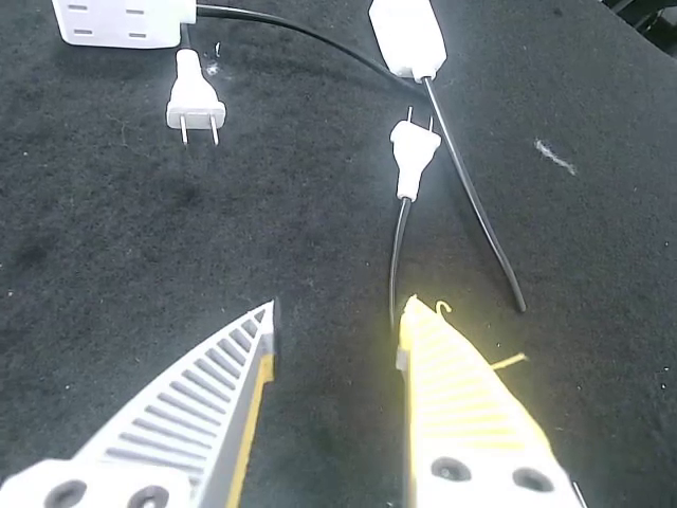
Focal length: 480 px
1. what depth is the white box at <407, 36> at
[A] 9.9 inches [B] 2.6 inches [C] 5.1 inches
A
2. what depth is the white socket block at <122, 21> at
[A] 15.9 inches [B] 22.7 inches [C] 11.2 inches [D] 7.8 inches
D
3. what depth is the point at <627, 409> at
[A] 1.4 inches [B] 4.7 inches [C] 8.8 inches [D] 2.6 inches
C
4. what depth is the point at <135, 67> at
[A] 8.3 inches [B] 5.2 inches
A
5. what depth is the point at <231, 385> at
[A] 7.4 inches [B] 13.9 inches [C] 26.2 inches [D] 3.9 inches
D
